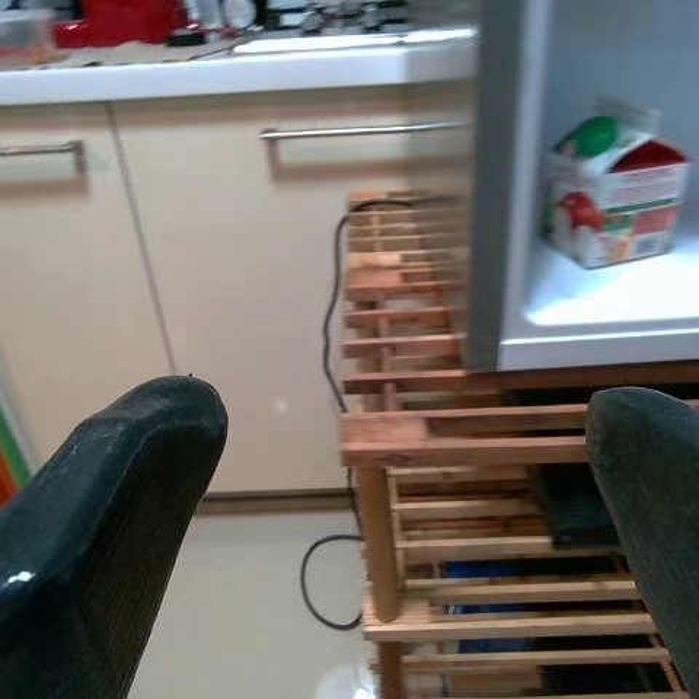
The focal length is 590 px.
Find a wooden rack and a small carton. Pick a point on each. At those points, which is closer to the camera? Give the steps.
Wooden rack: at (447, 443), depth ≈ 34.5 cm
Small carton: at (616, 175), depth ≈ 39.6 cm
Comparison: 34.5 < 39.6
Closer to the camera: wooden rack
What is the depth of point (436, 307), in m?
0.491
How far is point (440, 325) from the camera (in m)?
0.490
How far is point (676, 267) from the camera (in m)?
0.429
